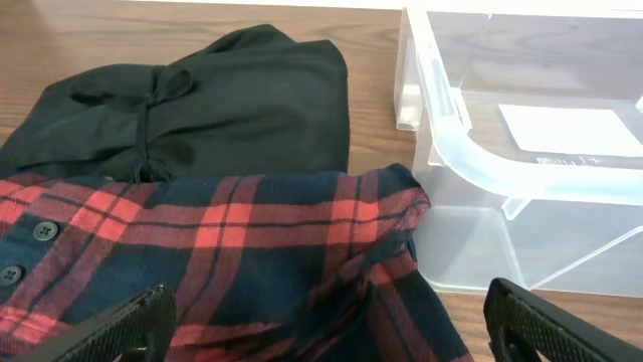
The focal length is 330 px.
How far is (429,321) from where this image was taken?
0.519ft

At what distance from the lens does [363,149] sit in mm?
317

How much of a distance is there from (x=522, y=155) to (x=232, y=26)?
426 millimetres

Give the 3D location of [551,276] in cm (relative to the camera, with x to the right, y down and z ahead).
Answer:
(14.2, 5.9, 20.1)

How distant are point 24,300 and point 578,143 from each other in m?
0.437

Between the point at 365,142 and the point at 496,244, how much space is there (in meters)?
0.174

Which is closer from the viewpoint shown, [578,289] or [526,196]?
[526,196]

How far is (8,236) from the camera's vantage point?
182 millimetres

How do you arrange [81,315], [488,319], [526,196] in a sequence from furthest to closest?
1. [81,315]
2. [526,196]
3. [488,319]

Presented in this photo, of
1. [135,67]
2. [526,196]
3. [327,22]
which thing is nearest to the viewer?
[526,196]

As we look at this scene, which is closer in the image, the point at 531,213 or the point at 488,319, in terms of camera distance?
the point at 488,319

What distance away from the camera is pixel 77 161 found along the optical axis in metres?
0.244

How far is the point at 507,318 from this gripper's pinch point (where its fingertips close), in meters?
0.049

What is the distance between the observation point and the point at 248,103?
10.69 inches

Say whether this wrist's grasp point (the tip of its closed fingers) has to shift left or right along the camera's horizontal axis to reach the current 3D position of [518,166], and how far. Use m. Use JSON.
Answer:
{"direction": "right", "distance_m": 0.075}

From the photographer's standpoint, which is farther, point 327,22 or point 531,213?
point 327,22

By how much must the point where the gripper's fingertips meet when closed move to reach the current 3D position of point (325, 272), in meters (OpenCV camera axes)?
(0.002, 0.015, 0.081)

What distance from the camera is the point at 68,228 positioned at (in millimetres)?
190

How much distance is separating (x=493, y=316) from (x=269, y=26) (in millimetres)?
387

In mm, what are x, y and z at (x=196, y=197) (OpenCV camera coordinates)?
(-82, 10, 211)

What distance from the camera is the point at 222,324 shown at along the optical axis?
164 millimetres

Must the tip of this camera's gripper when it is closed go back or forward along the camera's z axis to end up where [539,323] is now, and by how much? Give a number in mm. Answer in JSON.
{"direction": "back", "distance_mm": 26}

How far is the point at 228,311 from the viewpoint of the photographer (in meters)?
0.167

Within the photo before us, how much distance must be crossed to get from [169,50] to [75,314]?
377mm

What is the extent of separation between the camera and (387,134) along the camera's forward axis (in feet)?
1.092

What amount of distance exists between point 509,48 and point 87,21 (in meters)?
0.585

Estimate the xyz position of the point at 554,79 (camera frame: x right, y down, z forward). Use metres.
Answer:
(0.260, -0.115, 0.364)
